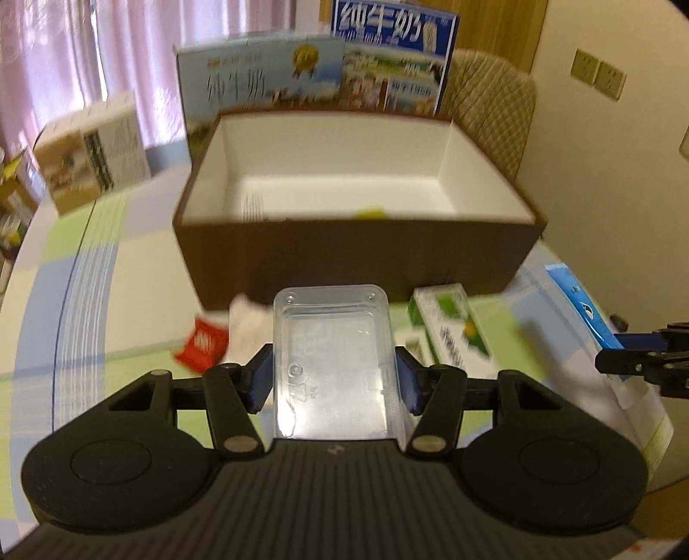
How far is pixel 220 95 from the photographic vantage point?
0.41 m

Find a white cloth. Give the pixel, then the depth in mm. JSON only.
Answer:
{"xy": [245, 323], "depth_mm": 245}

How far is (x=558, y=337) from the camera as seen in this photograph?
0.32 m

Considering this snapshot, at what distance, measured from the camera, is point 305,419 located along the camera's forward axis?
11.3 centimetres

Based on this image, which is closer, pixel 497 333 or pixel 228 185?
pixel 497 333

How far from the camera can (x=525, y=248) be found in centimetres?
29.0

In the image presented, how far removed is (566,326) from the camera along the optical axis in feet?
1.07

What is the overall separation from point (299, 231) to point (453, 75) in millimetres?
604

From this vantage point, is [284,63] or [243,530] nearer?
[243,530]

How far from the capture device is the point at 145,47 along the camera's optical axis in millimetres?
885

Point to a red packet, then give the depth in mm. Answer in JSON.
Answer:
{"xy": [200, 344], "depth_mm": 259}

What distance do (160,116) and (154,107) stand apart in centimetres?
5.6

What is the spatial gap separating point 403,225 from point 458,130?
26.4 centimetres

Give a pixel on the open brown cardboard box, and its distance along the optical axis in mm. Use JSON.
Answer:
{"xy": [357, 254], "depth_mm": 264}

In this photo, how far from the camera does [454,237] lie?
0.26m

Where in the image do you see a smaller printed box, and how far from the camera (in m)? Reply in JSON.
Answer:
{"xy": [92, 150], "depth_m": 0.347}

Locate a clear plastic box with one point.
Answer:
(333, 357)

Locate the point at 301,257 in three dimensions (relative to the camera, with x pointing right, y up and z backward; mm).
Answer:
(-28, 14, -258)

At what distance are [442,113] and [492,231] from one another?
52.0 cm

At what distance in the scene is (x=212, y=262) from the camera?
0.814 feet

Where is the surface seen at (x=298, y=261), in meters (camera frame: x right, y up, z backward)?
(-0.031, 0.010, -0.261)

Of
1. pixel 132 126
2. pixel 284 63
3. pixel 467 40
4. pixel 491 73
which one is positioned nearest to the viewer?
pixel 132 126
